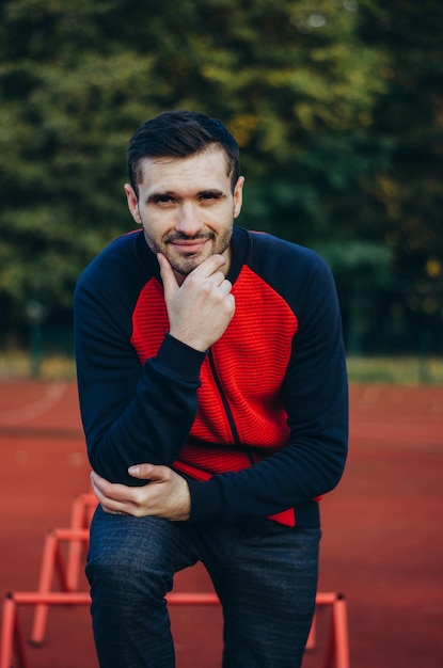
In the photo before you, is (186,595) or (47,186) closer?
(186,595)

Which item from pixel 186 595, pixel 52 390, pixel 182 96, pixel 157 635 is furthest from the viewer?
pixel 182 96

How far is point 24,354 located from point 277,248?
780 inches

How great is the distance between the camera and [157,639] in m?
2.56

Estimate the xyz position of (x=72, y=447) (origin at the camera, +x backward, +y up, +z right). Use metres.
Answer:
(-10.63, -1.16, -1.53)

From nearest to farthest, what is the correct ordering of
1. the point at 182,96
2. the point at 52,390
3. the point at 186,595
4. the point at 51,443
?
the point at 186,595 < the point at 51,443 < the point at 52,390 < the point at 182,96

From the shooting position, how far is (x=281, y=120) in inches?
837

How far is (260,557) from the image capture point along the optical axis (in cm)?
282

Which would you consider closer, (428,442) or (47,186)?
(428,442)

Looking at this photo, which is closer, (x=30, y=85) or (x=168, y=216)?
(x=168, y=216)

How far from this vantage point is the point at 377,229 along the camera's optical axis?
22.9 m

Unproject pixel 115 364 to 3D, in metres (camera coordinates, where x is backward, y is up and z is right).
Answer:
(-2.81, -0.08, -0.29)

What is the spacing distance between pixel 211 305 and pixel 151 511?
1.82ft

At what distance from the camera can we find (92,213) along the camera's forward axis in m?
20.4

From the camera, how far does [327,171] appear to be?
69.7ft

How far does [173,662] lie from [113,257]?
1108 millimetres

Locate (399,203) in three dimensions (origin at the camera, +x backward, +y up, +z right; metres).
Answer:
(-23.08, 2.90, 3.95)

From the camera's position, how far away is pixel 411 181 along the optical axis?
23312 millimetres

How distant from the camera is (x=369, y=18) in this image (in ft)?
76.4

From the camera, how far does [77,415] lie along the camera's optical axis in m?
14.0

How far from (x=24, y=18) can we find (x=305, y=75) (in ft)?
18.7

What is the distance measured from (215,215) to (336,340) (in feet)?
1.62

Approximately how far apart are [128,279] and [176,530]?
70 cm
